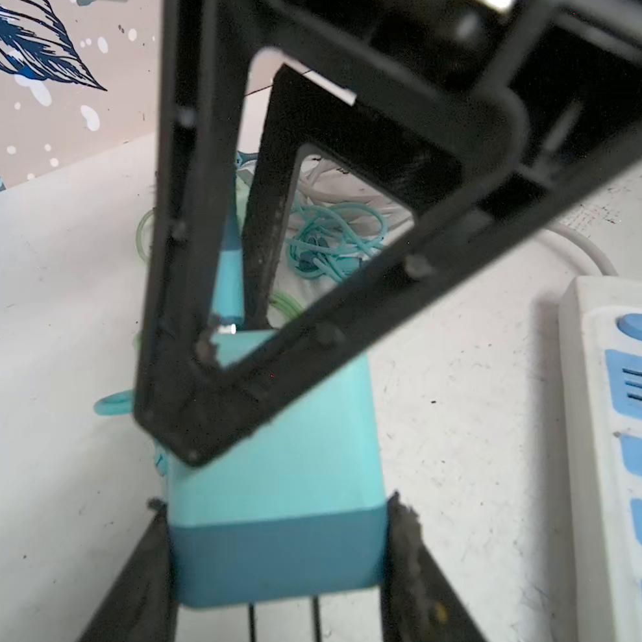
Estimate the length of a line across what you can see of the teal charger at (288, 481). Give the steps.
Real size ≈ 4.0 cm
Opposite edges: (166, 497), (381, 470)
Size in pixels = √((381 − 166)² + (497 − 470)²) = 217 px
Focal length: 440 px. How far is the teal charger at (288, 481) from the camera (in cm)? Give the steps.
Depth = focal length × real size / size in pixels = 440 × 4.0 / 217 = 8.1 cm
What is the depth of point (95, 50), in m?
0.489
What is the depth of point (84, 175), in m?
0.437
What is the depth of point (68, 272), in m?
0.317
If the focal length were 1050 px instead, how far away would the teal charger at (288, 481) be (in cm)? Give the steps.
Depth = focal length × real size / size in pixels = 1050 × 4.0 / 217 = 19.4 cm
